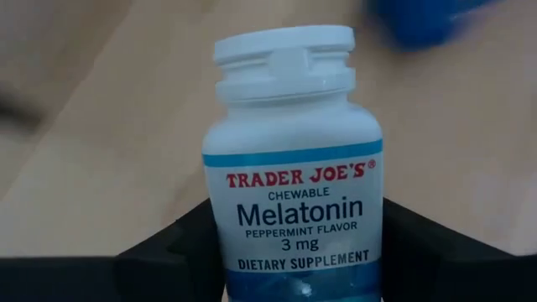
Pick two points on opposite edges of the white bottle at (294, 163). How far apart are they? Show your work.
True span ≈ 4.6 cm
Opposite edges: (205, 163), (382, 163)
Span in the image = 382 - 205 = 177 px
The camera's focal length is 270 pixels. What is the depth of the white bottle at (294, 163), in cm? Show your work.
Depth = focal length × true span / span in the image = 270 × 4.6 / 177 = 7.0 cm
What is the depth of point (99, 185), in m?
0.17
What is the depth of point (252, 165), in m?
0.07
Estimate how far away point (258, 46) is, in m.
0.06
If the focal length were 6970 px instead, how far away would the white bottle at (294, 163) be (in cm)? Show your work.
Depth = focal length × true span / span in the image = 6970 × 4.6 / 177 = 181.1 cm
